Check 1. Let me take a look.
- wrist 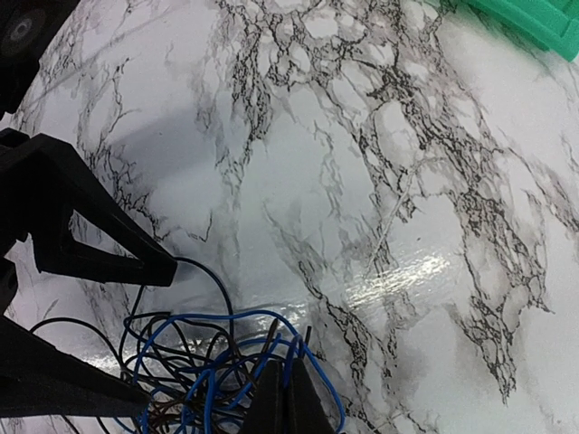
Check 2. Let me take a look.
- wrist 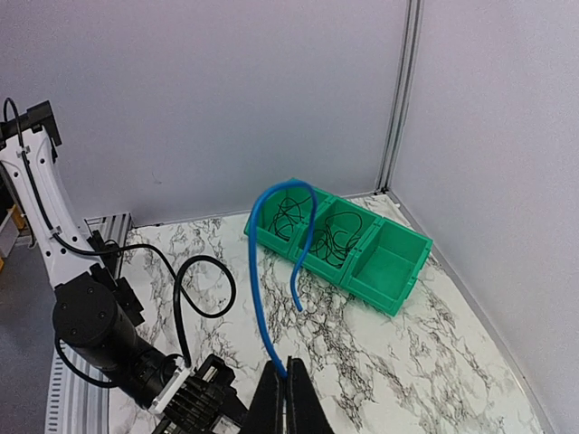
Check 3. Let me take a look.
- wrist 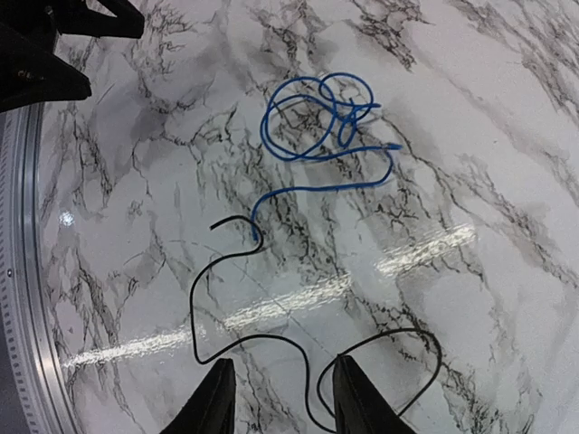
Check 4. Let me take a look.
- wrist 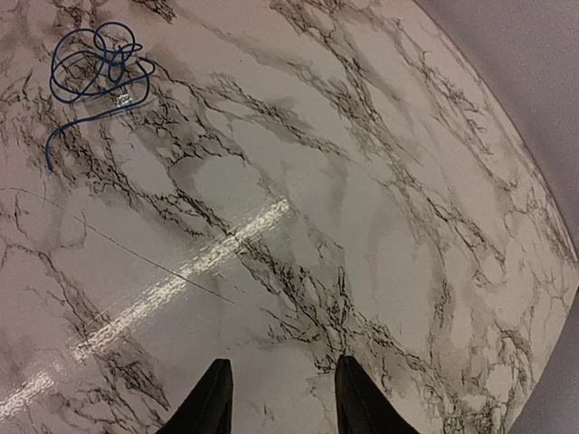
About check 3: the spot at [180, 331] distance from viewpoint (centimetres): 20
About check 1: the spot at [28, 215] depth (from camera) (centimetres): 11
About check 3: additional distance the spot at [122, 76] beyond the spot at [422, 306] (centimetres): 11
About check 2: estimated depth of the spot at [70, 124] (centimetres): 59
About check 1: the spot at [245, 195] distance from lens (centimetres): 16
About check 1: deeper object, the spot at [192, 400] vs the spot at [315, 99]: spot at [315, 99]
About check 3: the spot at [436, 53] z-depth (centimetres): 19
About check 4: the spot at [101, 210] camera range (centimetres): 19
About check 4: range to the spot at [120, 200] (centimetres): 19
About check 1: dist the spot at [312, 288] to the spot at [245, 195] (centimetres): 6
